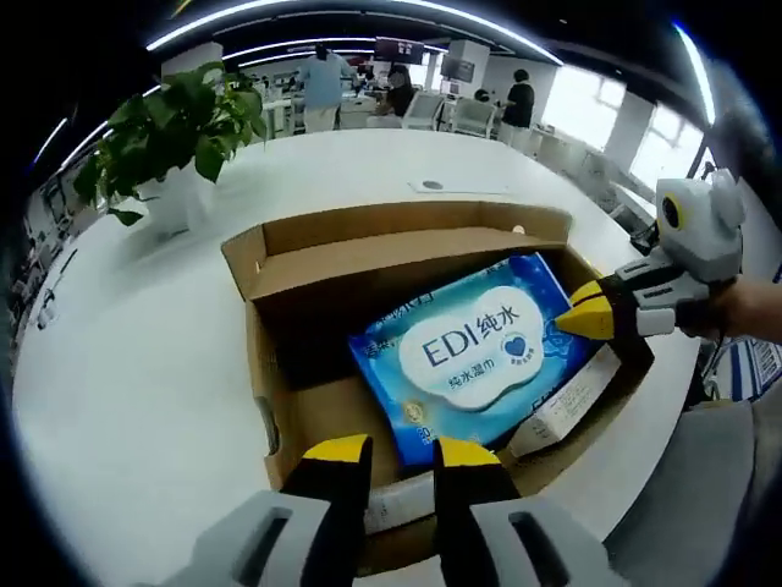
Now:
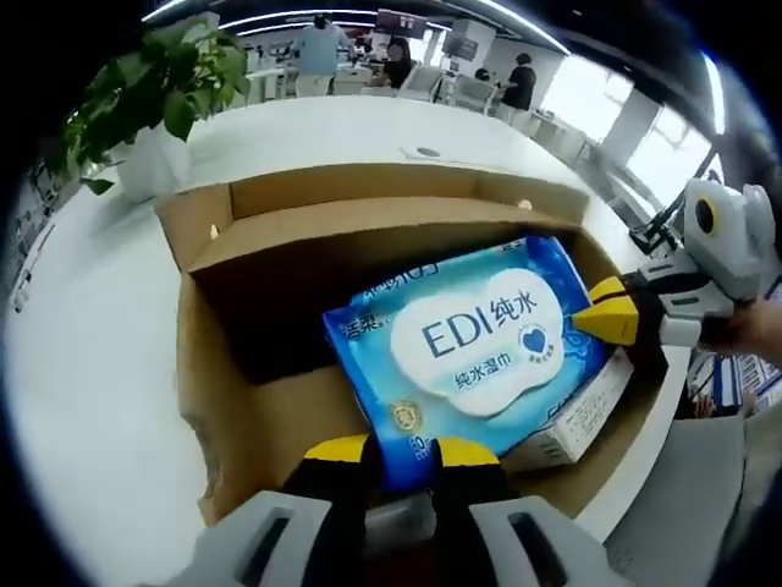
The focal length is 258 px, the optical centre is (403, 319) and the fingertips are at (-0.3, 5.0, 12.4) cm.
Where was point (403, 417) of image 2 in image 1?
[412, 412]
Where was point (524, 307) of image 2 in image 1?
[507, 319]
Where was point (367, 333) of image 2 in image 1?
[382, 352]
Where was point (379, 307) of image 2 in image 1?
[389, 332]
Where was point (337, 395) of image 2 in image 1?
[361, 397]
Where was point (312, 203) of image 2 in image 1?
[335, 241]
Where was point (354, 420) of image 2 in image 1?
[375, 415]
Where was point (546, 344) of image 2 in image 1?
[526, 348]
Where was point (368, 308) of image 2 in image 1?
[381, 334]
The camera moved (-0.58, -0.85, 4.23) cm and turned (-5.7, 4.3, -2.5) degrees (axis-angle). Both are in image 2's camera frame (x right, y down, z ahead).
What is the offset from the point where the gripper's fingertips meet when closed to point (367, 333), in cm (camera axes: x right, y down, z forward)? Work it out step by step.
Match in image 1: (382, 352)
Lens distortion: small
Corrected for the turn = (382, 352) rotated by (5.7, -4.3, 2.5) degrees = (362, 325)
Parallax in y = 325 - 333 = -8 px, too small to triangulate
Depth: about 13.3 cm
Right of the camera = (x - centre x) * depth / focal length = (367 - 403) * 13.3 / 258 = -1.9 cm
Down from the camera = (y - centre y) * depth / focal length = (333 - 319) * 13.3 / 258 = 0.7 cm
From the fingertips = (right, down, depth) - fingertips = (-1.9, 0.7, 13.3) - (-0.3, 5.0, 12.4) = (-1.6, -4.3, 0.9) cm
Is that point where the fingertips would close? no
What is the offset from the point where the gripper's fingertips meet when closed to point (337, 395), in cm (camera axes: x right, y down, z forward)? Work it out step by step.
Match in image 1: (361, 397)
Lens distortion: small
Corrected for the turn = (361, 397) rotated by (5.7, -4.3, 2.5) degrees = (339, 368)
Parallax in y = 368 - 395 = -27 px
Pixels from centre = 368 - 319 = 49 px
Depth = (focal length * move down - pixels from centre * move ahead) / parallax = (258 * (-0.85) - 49 * 4.23) / (-27) = (-219.3 - 207.27) / (-27) = -426.57 / (-27) = 15.8 cm
Right of the camera: about -4.3 cm
Down from the camera: about 4.9 cm
From the fingertips = (right, down, depth) - fingertips = (-4.3, 4.9, 15.8) - (-0.3, 5.0, 12.4) = (-4.0, -0.1, 3.4) cm
Is that point where the fingertips would close? no
